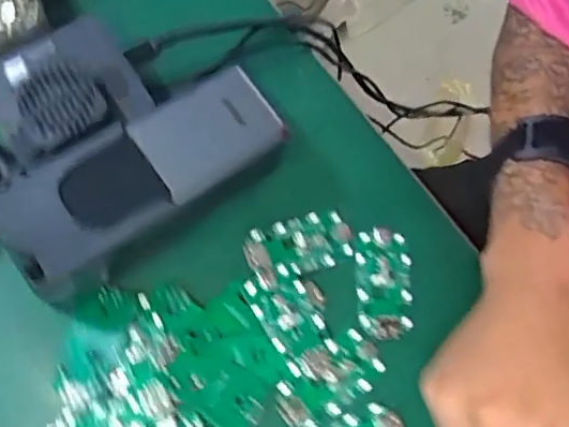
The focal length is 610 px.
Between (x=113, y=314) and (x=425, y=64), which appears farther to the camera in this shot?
(x=425, y=64)

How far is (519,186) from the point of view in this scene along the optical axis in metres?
0.338

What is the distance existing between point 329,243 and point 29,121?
179 mm

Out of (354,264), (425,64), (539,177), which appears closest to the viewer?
(539,177)

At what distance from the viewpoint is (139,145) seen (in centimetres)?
32.3

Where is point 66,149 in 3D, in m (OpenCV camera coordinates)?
(-0.112, -0.033, 0.317)

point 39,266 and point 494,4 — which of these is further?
point 494,4

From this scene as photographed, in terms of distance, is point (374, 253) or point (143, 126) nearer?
point (143, 126)

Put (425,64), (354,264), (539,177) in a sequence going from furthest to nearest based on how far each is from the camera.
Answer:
1. (425,64)
2. (354,264)
3. (539,177)

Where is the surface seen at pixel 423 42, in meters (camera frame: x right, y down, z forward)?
(0.285, -0.349, 1.242)

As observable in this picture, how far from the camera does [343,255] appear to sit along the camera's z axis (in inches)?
14.40

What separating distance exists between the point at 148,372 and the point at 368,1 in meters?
1.056

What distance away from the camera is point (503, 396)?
26.1 centimetres

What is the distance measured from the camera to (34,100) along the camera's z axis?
0.323 m

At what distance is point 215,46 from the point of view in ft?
1.267

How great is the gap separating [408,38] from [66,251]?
107.0cm

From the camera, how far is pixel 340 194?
0.379 meters

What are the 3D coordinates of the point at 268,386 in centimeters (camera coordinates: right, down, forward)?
(-0.9, 9.6, 34.0)

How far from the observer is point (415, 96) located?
1134mm

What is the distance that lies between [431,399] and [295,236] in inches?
4.77

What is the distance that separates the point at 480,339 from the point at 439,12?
1078mm

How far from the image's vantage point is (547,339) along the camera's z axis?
275 millimetres

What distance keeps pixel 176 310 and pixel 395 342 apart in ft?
0.419
